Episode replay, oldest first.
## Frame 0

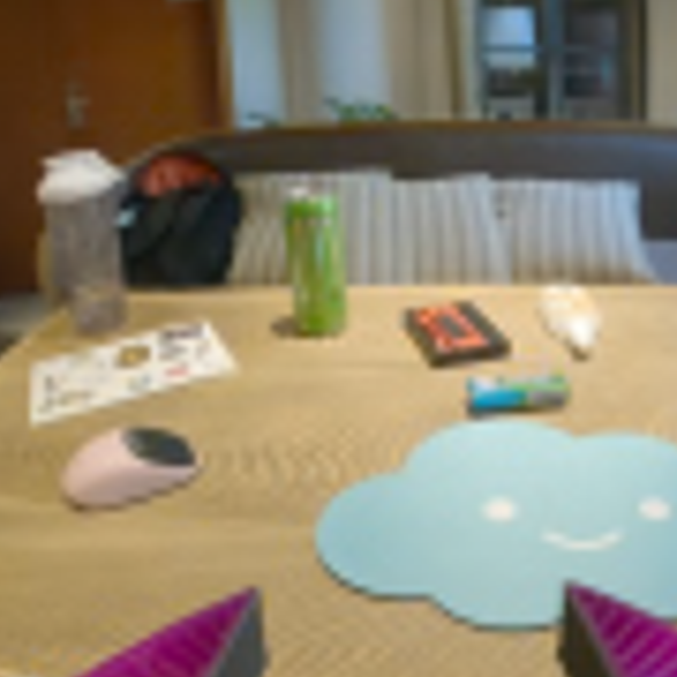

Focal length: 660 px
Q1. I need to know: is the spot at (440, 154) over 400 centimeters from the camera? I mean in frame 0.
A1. no

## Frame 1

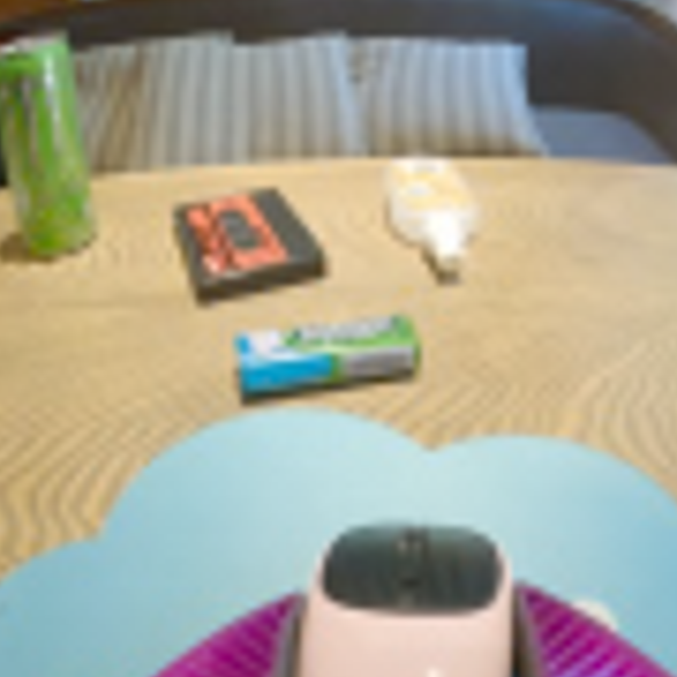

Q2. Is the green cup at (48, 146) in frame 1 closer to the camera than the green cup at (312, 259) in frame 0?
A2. yes

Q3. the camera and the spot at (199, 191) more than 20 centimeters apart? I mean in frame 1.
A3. yes

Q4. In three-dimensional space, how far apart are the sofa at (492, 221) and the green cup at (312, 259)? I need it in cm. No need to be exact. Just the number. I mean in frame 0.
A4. 90

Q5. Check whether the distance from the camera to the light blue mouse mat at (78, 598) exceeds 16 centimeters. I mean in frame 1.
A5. yes

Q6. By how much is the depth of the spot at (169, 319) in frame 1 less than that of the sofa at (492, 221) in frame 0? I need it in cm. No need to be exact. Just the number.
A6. 110

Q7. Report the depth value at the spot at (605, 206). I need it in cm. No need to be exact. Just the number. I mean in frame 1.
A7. 47

